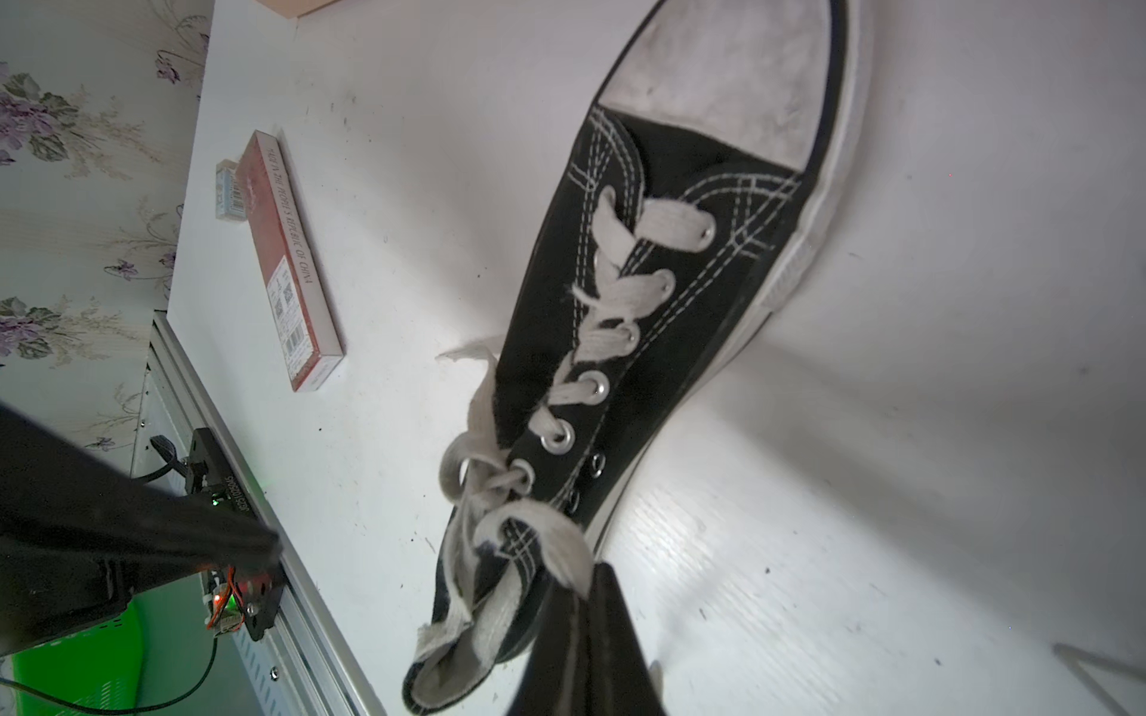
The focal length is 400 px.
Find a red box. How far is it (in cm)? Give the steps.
Location: (290, 259)
Edges: (253, 133), (321, 383)
Apparent size = sqrt((321 - 253)^2 + (383 - 133)^2) = 259 px
Real size: about 19.5 cm
Depth = focal length * real size / apparent size = 400 * 19.5 / 259 = 30.1 cm
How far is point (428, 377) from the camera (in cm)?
22.4
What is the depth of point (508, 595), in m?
0.130
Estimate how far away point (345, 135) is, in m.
0.266
